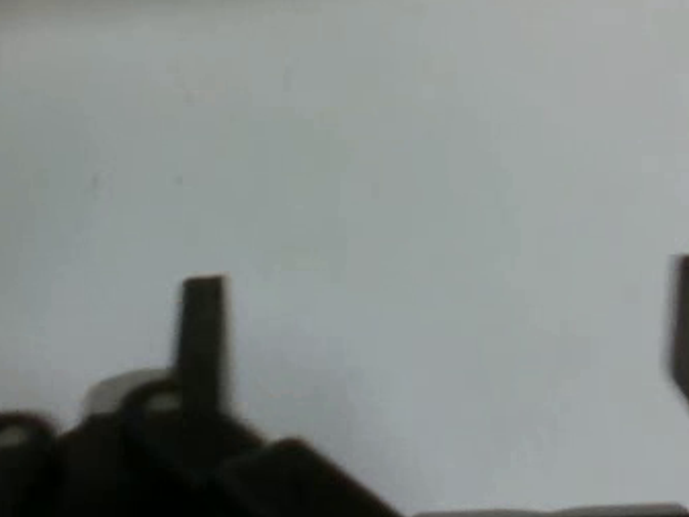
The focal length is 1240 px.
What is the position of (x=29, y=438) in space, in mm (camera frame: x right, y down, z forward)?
(-34, 19, 133)

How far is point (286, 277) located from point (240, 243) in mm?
15

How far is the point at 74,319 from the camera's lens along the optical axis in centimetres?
31.8

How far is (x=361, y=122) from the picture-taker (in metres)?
0.34

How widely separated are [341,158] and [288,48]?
0.122 ft

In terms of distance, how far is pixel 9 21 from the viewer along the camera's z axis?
13.54 inches

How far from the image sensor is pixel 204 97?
342 millimetres

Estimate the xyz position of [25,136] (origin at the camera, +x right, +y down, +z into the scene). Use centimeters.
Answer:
(-8.7, -3.3, 33.3)

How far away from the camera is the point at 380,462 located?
31.4 cm

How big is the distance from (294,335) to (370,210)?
41mm

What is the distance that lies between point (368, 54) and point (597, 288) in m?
0.09

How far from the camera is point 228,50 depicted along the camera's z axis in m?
0.35

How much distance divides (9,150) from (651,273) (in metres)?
0.17

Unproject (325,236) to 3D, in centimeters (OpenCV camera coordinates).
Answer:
(-0.5, -0.6, 33.2)

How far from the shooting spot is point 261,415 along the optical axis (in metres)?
0.32

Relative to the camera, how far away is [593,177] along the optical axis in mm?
345

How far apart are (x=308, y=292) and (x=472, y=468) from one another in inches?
2.37

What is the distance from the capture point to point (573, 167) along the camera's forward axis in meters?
0.35
